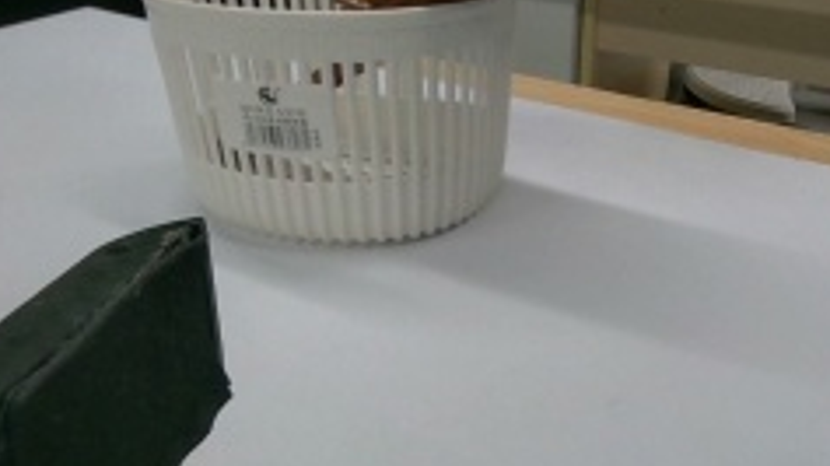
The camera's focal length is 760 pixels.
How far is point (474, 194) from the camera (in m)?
0.340
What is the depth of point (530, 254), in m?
0.317
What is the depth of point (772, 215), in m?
0.347
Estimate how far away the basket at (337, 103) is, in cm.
30.9
